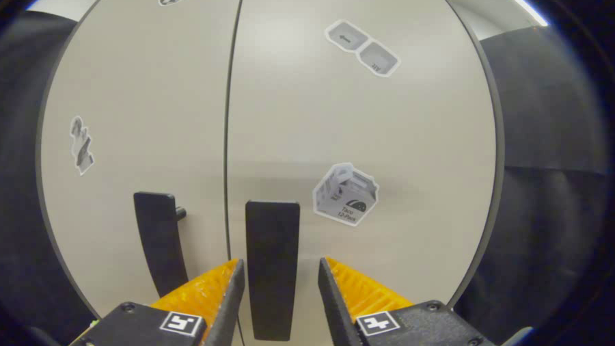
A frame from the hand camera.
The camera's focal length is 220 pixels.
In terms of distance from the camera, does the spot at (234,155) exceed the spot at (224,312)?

yep

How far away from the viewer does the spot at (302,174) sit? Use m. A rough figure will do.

0.15 m

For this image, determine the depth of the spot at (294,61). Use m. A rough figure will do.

0.14 m

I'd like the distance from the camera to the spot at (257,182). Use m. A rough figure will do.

0.15 m

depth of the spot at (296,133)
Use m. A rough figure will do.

0.15 m

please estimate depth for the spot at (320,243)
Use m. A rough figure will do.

0.16 m

